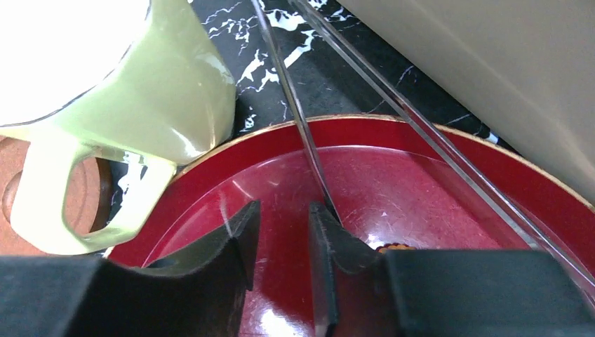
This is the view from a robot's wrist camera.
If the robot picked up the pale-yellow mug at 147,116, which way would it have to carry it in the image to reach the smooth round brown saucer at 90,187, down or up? down
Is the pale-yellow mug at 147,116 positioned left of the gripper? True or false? true
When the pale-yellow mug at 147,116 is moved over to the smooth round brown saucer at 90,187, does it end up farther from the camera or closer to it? farther
